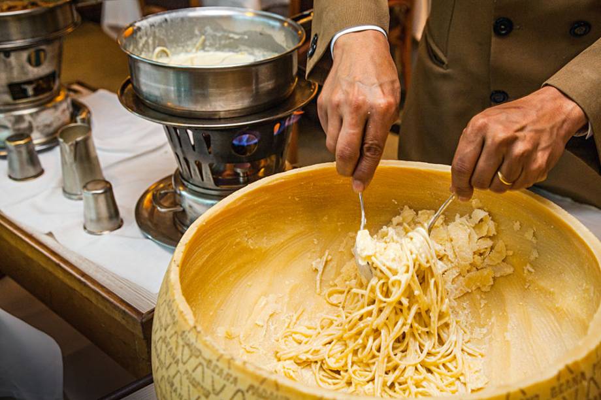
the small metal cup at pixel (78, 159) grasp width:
0.06 meters
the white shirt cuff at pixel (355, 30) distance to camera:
1.16 meters
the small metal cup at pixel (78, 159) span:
0.12 meters
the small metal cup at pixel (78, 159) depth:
1.46 meters
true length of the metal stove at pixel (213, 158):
0.30 meters
